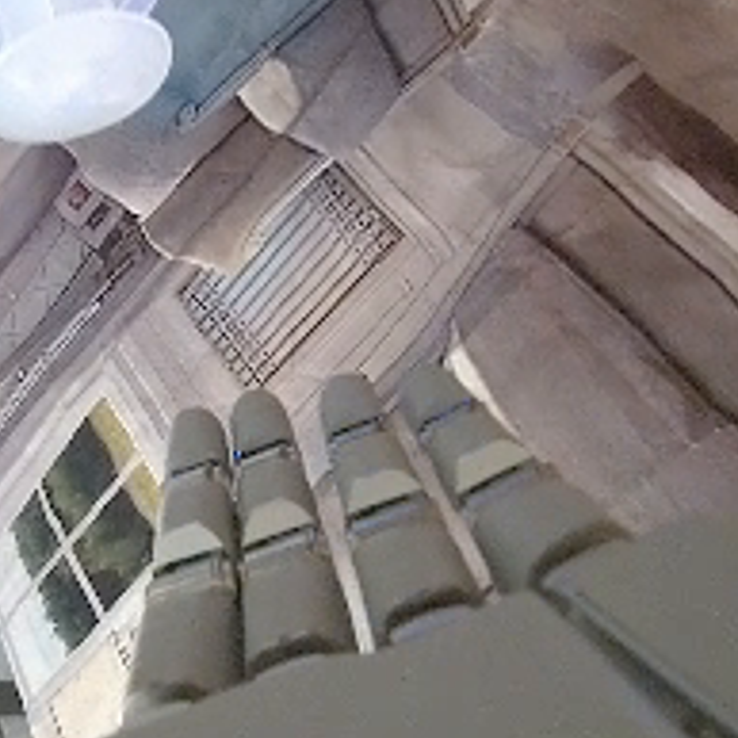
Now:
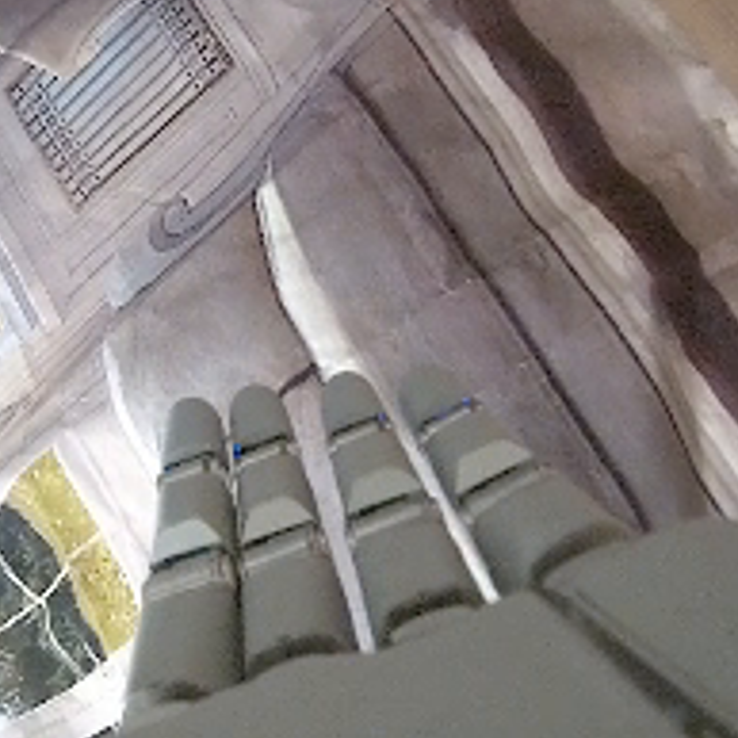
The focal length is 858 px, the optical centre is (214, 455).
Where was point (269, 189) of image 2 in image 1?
[458, 354]
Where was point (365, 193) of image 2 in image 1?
[570, 346]
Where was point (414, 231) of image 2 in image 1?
[637, 380]
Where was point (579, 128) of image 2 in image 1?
out of view
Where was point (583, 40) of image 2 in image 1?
out of view
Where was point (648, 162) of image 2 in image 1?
out of view
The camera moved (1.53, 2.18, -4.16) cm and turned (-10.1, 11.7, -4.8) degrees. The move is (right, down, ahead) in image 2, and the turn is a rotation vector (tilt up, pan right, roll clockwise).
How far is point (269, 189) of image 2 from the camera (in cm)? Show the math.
Match in image 1: (458, 354)
Lens distortion: small, but non-square pixels can throw off triangulation
Depth by eye ≈ 62.6 cm
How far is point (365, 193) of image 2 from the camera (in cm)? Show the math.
Match in image 1: (570, 346)
Lens distortion: small, but non-square pixels can throw off triangulation
Depth by eye ≈ 58.4 cm
